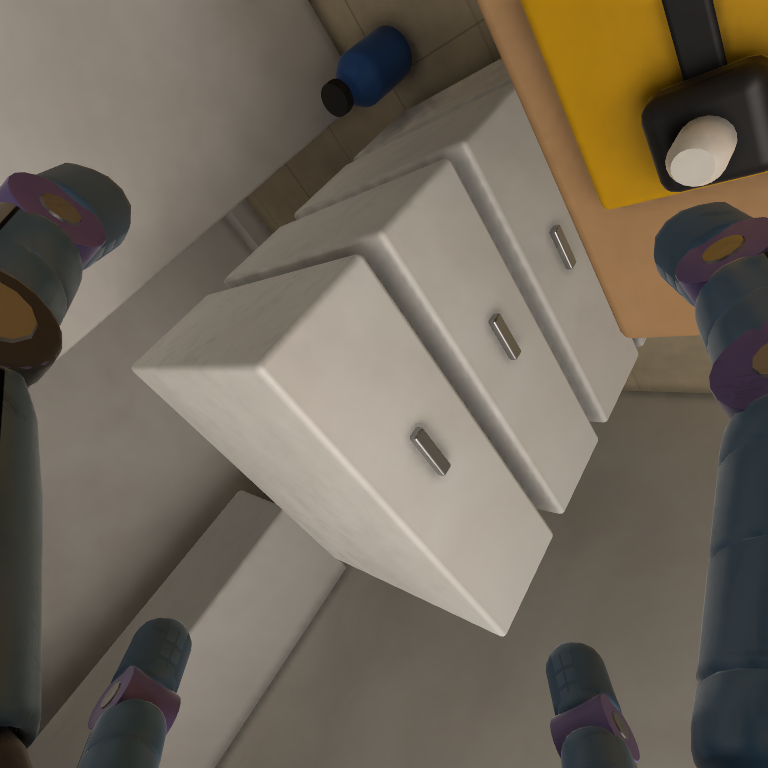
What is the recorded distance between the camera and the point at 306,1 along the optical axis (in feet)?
4.408

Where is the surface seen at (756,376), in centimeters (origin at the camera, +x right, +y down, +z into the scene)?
(5.5, -0.1, 7.7)

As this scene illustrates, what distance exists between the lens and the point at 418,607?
5.259ft

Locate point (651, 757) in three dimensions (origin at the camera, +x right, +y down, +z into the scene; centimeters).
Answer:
(52.8, 73.8, 104.1)

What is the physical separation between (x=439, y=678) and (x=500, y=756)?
249 millimetres

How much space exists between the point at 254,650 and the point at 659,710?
3.787 ft

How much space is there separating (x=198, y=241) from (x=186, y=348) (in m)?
1.452

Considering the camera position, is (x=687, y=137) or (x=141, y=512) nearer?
(x=687, y=137)

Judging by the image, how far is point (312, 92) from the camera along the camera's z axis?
53.57 inches

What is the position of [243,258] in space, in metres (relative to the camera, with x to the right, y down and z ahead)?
(-0.602, -0.538, 2.259)

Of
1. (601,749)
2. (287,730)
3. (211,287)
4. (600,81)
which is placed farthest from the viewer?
(211,287)

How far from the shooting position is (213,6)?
1.188 m

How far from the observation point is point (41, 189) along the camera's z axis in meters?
0.107

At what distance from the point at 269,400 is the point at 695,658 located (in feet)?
3.553

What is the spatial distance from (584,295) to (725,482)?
107.4 cm

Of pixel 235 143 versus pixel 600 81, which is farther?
pixel 235 143

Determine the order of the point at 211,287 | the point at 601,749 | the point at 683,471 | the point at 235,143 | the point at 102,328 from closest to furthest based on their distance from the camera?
the point at 601,749 < the point at 235,143 < the point at 683,471 < the point at 102,328 < the point at 211,287

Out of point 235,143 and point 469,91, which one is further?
point 235,143

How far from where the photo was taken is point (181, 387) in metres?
0.870

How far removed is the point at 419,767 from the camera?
1.269 metres

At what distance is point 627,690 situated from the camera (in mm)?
1145

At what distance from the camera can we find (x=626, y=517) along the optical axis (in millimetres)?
1437

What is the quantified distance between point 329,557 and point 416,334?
130.2 cm
